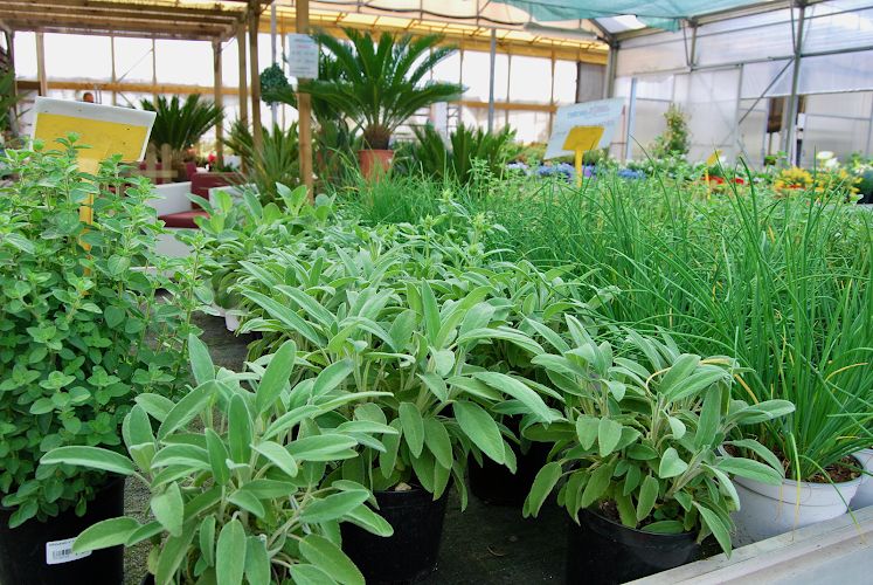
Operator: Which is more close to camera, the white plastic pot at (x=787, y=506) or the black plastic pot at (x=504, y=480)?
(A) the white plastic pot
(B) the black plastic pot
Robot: A
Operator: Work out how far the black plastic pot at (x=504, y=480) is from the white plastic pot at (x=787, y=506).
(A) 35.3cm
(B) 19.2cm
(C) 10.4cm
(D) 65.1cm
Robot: A
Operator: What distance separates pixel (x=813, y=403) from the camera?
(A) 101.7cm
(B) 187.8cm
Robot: A
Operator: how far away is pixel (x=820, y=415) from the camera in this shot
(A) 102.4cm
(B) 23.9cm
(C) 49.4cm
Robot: A
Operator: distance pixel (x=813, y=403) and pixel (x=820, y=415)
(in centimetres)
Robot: 2.0cm
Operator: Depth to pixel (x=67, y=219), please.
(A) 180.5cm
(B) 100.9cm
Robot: B
